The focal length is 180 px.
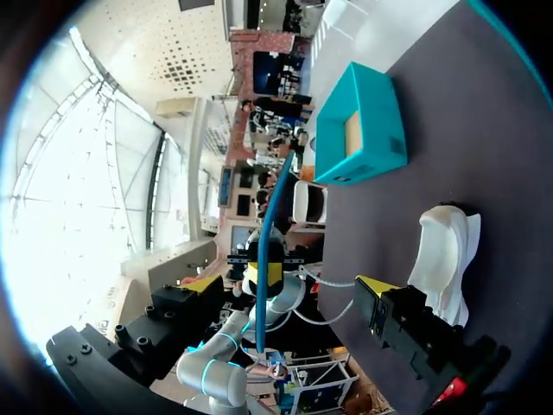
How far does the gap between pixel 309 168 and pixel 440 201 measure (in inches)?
97.14

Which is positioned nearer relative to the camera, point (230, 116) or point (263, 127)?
point (263, 127)

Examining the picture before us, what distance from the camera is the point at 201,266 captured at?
6708 millimetres

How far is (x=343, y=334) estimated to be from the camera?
58.9 centimetres

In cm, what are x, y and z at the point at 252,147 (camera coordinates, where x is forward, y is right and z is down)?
(612.9, -131.3, -232.7)

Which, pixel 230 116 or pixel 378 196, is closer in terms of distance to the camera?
pixel 378 196

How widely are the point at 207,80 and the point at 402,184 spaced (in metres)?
7.20

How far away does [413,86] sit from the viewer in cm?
29.9

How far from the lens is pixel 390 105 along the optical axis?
365 millimetres

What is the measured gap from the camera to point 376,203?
51.0cm

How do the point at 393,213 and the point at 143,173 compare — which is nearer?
the point at 393,213

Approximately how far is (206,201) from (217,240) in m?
1.76

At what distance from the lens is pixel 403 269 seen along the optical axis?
0.36 meters

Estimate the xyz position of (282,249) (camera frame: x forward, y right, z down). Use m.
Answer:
(0.334, -0.012, 0.069)

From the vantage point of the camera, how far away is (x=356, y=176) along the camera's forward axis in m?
0.55

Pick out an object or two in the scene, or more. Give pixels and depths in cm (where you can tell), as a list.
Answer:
- shoe [445, 251]
- insole [263, 281]: 17.9 cm

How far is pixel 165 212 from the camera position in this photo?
6.43 meters

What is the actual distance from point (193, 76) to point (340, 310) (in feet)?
25.07
